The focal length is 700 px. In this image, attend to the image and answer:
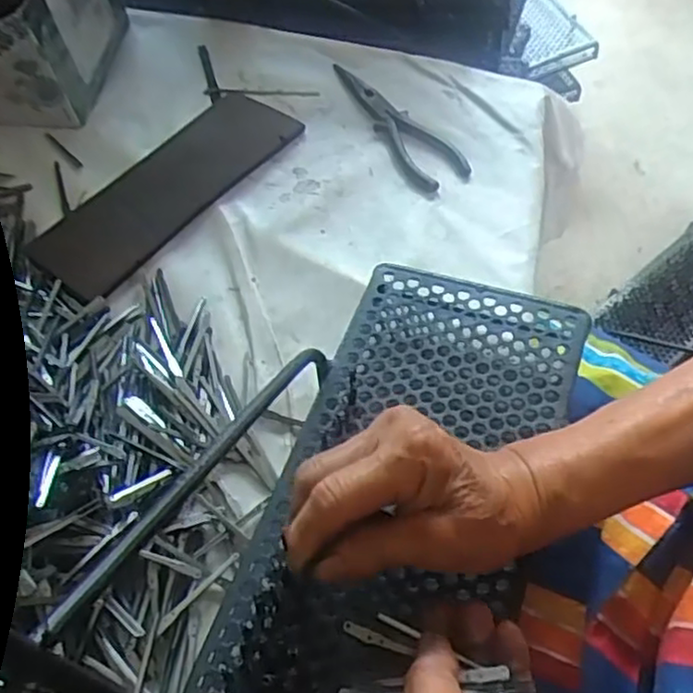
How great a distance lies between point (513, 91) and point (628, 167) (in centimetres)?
85.6

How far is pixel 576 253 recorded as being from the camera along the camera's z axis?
1230mm

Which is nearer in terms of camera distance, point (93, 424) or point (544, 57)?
point (93, 424)

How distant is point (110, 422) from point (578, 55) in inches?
47.01

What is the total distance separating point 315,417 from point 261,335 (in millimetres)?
135

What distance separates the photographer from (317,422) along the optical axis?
41.7cm

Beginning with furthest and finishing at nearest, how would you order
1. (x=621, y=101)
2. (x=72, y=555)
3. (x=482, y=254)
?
(x=621, y=101), (x=482, y=254), (x=72, y=555)

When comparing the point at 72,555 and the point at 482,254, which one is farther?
the point at 482,254

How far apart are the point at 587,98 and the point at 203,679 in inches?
59.35

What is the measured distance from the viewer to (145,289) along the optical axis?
21.96 inches

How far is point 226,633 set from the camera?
13.96 inches

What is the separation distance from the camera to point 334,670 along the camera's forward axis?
344 mm

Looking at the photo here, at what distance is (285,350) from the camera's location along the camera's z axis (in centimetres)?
52.5

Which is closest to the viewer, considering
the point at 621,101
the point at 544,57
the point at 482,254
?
the point at 482,254

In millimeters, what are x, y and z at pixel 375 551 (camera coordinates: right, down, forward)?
(13, 89, 303)

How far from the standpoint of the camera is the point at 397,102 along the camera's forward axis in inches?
26.38

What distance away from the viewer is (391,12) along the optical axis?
30.87 inches

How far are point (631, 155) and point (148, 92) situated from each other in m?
1.086

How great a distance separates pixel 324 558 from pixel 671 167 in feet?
4.567

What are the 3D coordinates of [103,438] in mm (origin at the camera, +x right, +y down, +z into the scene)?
(-163, 61, 466)

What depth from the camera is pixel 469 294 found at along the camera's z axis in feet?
1.533

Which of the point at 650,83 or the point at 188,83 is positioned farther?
the point at 650,83

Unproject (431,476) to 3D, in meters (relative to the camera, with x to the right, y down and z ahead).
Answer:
(0.036, 0.055, 0.295)
